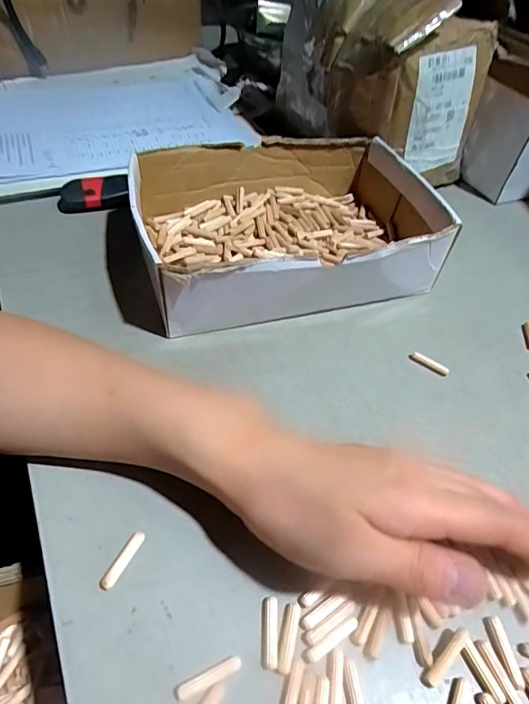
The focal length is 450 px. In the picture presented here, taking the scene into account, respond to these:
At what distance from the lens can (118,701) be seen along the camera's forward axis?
19.4 cm

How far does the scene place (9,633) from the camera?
314 millimetres

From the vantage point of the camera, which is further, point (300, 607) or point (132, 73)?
point (132, 73)

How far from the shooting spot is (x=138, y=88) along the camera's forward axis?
0.59 metres

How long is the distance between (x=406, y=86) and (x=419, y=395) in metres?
0.27

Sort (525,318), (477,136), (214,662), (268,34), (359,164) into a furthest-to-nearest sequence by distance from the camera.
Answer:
1. (268,34)
2. (477,136)
3. (359,164)
4. (525,318)
5. (214,662)

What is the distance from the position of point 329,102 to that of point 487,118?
18.4 centimetres

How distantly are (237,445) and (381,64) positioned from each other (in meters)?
0.35

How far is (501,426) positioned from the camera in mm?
308

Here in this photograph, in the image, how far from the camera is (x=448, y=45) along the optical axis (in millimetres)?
388

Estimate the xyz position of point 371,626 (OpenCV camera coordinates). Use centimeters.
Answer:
(5.2, 13.3, 21.7)

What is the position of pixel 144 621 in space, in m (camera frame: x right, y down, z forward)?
(-0.058, 0.130, 0.215)

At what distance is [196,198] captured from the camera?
40.8cm

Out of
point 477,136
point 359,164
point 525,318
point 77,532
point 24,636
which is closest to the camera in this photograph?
point 77,532

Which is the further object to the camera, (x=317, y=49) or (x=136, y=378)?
(x=317, y=49)

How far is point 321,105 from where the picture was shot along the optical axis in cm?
43.2

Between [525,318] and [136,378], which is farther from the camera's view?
[525,318]

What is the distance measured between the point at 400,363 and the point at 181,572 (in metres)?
0.21

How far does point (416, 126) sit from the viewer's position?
1.368 ft

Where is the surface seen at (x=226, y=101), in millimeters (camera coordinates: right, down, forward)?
(-46, -297, 532)

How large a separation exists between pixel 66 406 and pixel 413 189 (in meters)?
0.33

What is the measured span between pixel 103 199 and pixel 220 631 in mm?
366

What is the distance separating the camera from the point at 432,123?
1.379ft
